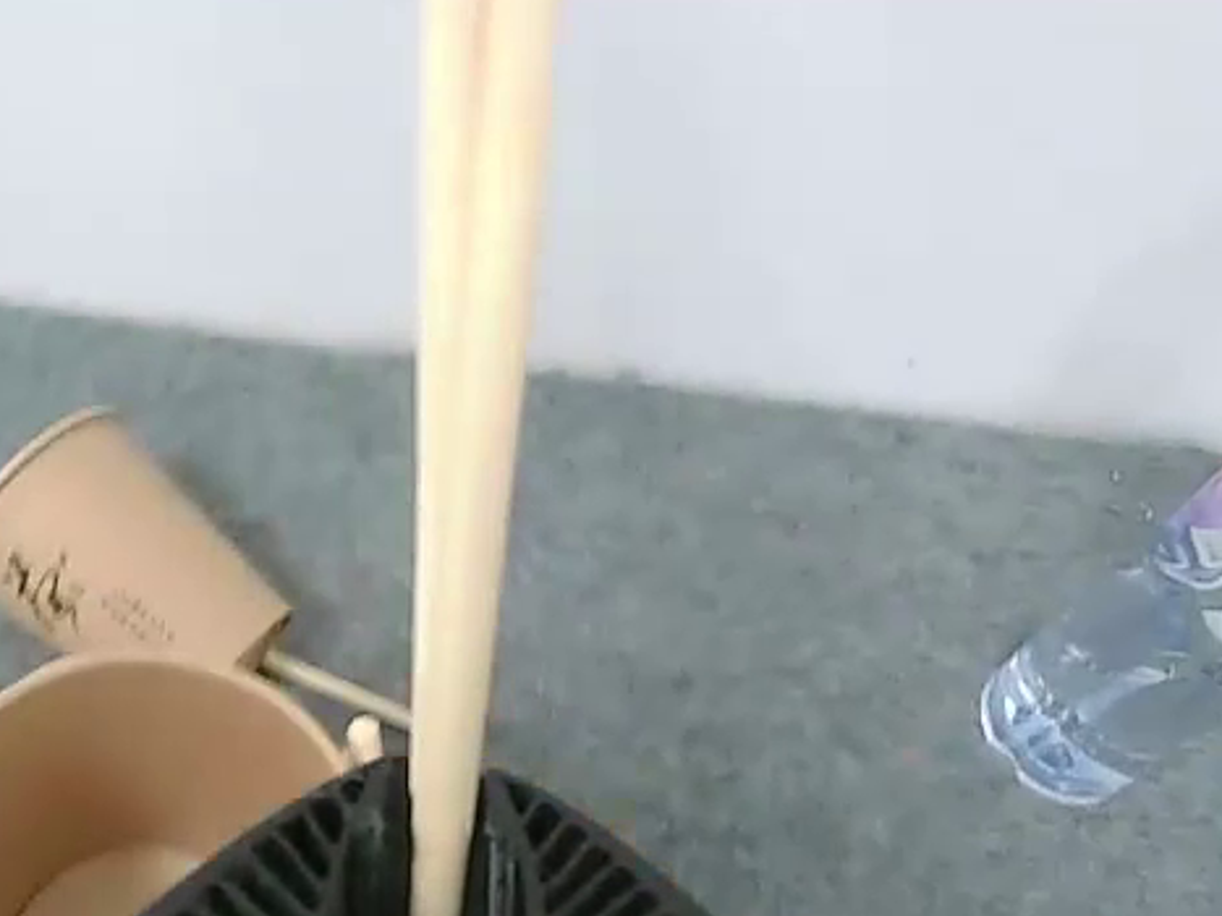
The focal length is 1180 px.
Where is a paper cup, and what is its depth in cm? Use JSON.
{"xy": [82, 543], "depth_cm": 36.0}
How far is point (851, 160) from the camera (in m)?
0.496
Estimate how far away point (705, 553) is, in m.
0.479
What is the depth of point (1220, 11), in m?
0.450
